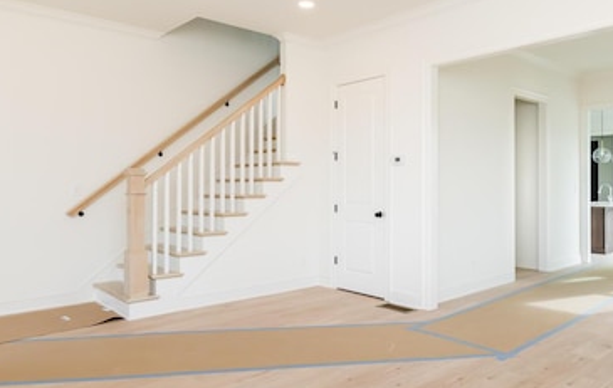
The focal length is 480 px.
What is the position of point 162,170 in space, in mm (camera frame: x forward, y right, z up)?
(4862, -1364, 226)

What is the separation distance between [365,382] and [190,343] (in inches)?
59.7

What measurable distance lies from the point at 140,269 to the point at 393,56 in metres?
3.25

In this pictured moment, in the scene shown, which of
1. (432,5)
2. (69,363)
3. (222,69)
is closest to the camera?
(69,363)

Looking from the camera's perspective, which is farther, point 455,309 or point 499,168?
point 499,168

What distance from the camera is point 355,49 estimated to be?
546 cm

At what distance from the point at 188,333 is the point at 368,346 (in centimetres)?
150

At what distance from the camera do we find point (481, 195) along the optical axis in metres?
5.47

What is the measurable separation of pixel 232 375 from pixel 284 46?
12.3 feet

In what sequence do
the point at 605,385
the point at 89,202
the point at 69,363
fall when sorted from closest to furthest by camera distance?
the point at 605,385 < the point at 69,363 < the point at 89,202

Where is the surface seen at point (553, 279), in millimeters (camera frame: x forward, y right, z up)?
(5770, 3110, -1076)

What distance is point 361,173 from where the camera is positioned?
540 cm

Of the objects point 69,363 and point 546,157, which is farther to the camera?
point 546,157

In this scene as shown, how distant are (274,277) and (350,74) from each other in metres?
2.46

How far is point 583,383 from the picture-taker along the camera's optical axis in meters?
2.81

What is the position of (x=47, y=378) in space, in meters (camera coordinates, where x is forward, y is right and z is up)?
(3.27, -1.62, -1.17)

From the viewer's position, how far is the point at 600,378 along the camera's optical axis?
287 centimetres

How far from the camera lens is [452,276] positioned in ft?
16.7

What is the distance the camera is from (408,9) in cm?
462

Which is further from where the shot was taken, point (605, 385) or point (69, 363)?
point (69, 363)

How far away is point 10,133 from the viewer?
491 cm

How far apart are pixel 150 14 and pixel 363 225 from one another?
307 cm

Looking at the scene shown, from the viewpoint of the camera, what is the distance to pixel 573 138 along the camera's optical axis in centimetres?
688
